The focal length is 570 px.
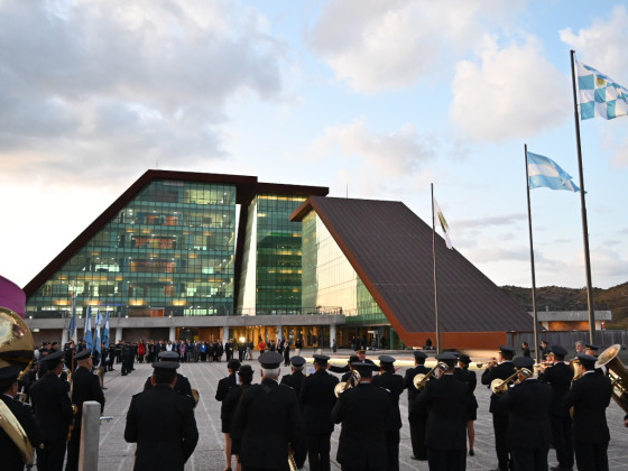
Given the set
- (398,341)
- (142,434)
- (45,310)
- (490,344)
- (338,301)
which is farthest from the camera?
(45,310)

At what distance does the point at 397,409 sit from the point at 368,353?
122ft

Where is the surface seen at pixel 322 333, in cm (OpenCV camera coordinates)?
(106, 1173, 6855)

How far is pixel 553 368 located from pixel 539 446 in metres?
2.30

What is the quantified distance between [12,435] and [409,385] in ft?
19.5

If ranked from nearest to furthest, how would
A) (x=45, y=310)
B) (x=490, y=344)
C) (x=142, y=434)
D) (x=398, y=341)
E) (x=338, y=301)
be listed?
(x=142, y=434) < (x=490, y=344) < (x=398, y=341) < (x=338, y=301) < (x=45, y=310)

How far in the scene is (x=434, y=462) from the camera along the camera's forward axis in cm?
712

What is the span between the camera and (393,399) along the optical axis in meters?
8.38

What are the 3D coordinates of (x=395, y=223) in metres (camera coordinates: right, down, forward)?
(9.71, -1.38, 67.65)

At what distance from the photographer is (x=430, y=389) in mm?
7028

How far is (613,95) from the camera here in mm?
15462

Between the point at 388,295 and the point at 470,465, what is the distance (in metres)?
43.8

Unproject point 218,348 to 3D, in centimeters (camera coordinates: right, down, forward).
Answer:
(-728, 864, 4458)

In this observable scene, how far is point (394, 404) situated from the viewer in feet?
27.7

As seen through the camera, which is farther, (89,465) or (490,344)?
(490,344)

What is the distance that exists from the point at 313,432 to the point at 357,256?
166 feet

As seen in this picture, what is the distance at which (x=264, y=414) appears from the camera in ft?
18.0

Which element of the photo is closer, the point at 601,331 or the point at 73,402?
the point at 73,402

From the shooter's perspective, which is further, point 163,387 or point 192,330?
point 192,330

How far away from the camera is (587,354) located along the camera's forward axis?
24.8ft

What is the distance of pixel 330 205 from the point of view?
69169mm

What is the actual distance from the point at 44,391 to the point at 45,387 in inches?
2.2

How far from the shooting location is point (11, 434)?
494 centimetres
